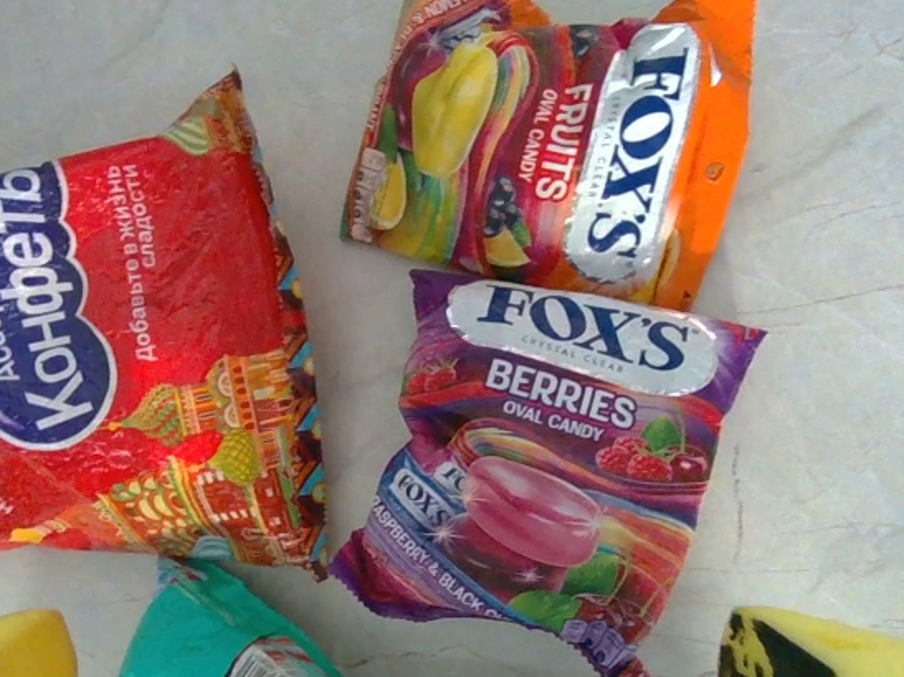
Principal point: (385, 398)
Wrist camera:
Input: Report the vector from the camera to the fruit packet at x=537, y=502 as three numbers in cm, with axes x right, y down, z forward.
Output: (5.3, 3.7, 22.8)
